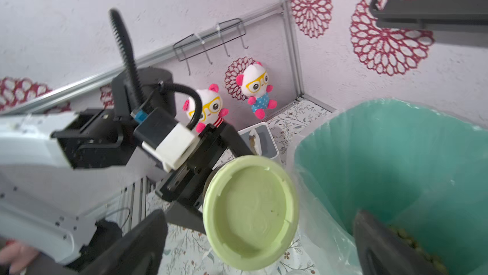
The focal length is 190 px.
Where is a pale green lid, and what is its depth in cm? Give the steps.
Location: (249, 214)
Edges: (204, 227), (297, 198)
Size in the image = √((297 - 204)² + (227 - 198)²) = 97 px
True size ≈ 7.3 cm
Depth = focal length × true size / size in the image = 190 × 7.3 / 97 = 14.3 cm
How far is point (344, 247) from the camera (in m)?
0.17
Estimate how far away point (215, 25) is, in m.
0.66
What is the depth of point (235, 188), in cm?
15.1
